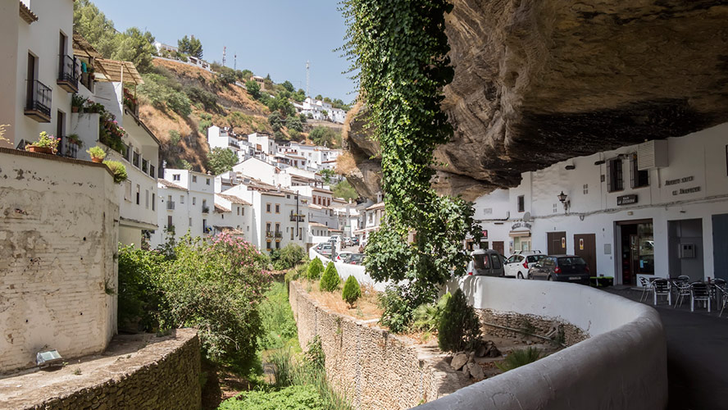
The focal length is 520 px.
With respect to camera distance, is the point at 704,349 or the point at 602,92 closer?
the point at 704,349

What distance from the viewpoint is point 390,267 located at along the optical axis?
12.7m

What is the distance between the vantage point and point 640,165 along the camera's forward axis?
1766 centimetres

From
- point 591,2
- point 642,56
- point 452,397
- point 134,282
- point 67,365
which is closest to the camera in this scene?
point 452,397

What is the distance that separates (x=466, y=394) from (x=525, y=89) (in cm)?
1041

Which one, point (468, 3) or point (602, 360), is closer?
point (602, 360)

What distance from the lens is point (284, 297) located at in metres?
34.5

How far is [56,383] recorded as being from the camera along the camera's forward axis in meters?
9.41

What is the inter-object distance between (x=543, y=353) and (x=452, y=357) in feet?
5.51

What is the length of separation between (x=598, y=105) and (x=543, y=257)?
406 inches

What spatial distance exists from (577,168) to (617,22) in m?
15.9

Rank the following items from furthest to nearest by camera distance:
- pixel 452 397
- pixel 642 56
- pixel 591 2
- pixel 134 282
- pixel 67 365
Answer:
pixel 134 282, pixel 67 365, pixel 642 56, pixel 591 2, pixel 452 397

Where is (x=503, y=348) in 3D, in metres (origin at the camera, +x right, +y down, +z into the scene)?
(2.79, 2.88, 10.34)

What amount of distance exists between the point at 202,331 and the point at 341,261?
14.7m

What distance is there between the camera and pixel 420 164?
1235cm

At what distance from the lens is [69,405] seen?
8586 mm

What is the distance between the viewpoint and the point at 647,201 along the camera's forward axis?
1867 centimetres

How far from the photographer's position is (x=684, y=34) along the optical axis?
7.96m

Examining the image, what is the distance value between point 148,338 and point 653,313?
40.2 ft

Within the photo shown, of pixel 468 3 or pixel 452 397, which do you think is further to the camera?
pixel 468 3

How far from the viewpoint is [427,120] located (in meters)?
12.2

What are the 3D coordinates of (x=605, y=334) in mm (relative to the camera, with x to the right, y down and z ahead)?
(1945, 1040, 4168)

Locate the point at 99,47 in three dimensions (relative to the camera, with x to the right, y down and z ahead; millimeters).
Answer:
(-37529, -22285, 73438)
